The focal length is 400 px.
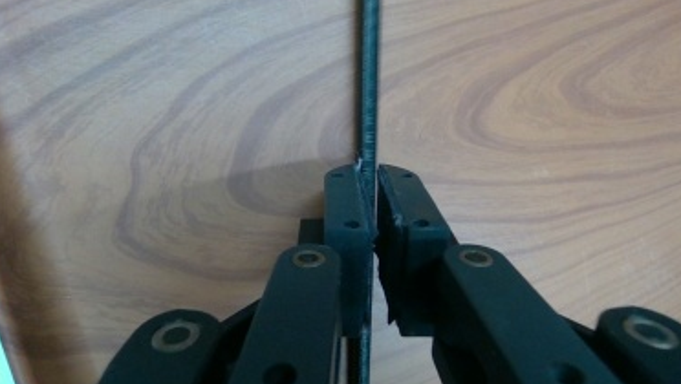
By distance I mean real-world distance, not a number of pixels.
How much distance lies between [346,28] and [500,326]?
0.092m

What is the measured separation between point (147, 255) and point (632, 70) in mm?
181

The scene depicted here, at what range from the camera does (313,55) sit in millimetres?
112

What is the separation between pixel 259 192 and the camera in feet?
0.351

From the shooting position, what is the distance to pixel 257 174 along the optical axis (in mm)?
107

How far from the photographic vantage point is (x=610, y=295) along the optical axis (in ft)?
0.479

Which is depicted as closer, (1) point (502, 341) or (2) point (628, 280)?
(1) point (502, 341)

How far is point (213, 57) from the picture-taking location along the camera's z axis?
0.104 meters

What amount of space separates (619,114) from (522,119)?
0.154ft

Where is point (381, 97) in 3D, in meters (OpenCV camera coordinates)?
(0.012, -0.028, 0.119)

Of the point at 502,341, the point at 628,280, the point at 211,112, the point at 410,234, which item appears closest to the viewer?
the point at 502,341

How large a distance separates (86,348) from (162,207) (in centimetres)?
3.7

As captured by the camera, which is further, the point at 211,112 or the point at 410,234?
the point at 211,112

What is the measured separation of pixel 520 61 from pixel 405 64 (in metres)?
0.044

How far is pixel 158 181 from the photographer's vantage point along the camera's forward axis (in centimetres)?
9.9

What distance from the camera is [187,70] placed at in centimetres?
10.2

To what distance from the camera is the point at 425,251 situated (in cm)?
7.5

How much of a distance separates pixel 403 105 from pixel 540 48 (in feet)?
0.194

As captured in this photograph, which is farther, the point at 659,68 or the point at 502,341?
the point at 659,68

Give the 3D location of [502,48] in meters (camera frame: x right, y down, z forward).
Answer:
(0.054, -0.048, 0.133)

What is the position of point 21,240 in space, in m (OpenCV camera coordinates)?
(-0.072, 0.011, 0.089)

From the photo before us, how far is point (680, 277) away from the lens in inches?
6.25

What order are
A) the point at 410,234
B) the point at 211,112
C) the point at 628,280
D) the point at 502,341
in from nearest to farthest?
the point at 502,341 < the point at 410,234 < the point at 211,112 < the point at 628,280
